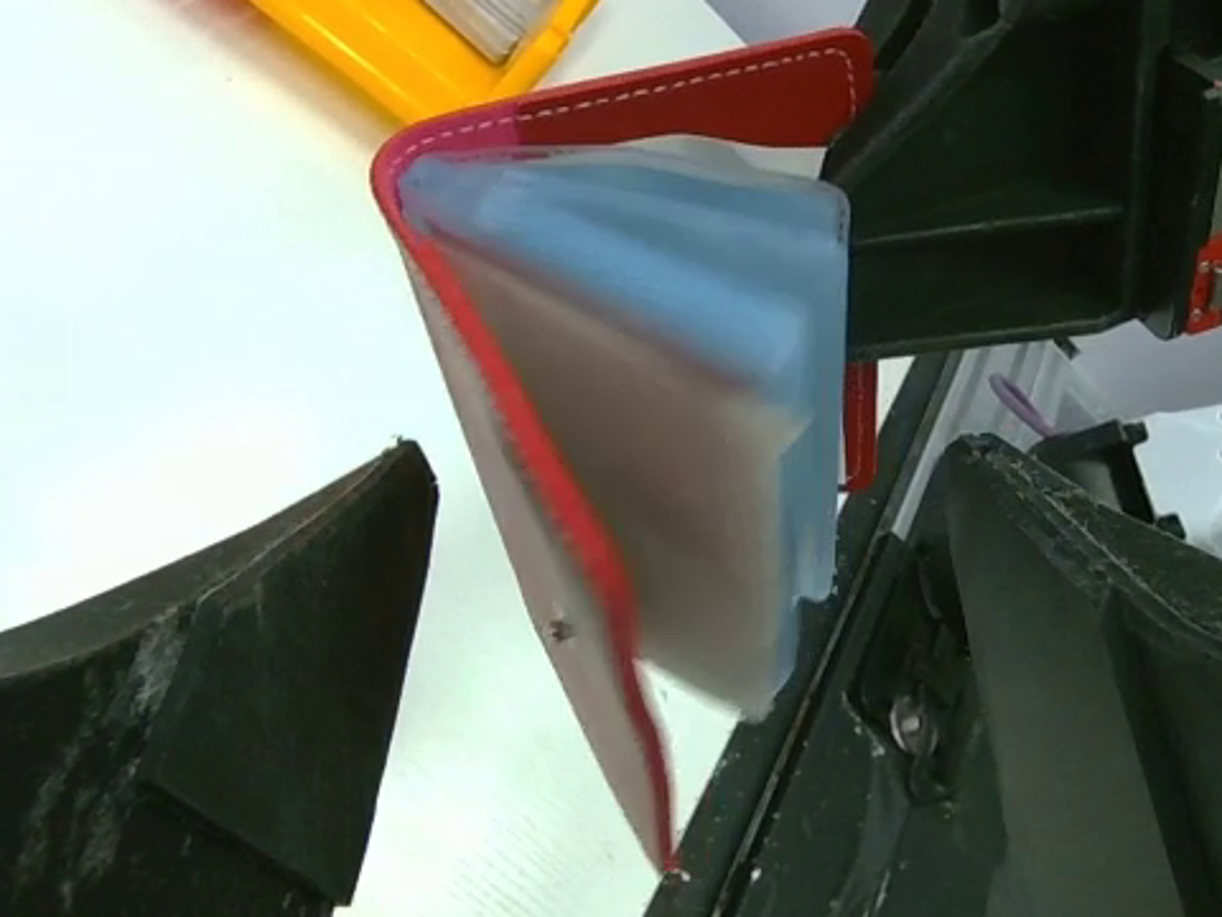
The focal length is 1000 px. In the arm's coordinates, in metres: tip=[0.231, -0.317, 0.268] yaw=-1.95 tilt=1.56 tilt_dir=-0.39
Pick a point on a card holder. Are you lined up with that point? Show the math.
Card holder: at (790, 92)
Going straight down, the gripper lands at: (237, 808)
Error right in the picture ≈ -0.002 m
Error up in the picture ≈ 0.053 m
Picture right, in the arm's axes = (cos(yaw), sin(yaw)) = (cos(-1.95), sin(-1.95)) = (-0.370, -0.929)
Picture up, in the arm's axes = (-sin(yaw), cos(yaw)) = (0.929, -0.370)
Move = error right * picture right + error up * picture up = -0.002 * (-0.370, -0.929) + 0.053 * (0.929, -0.370) = (0.050, -0.018) m
Goal = tip + move = (0.231, -0.317) + (0.050, -0.018) = (0.281, -0.335) m
Length of the move = sqrt(0.050^2 + (-0.018)^2) = 0.053 m
Lined up (within 0.02 m)? 0.053 >= 0.02, so no
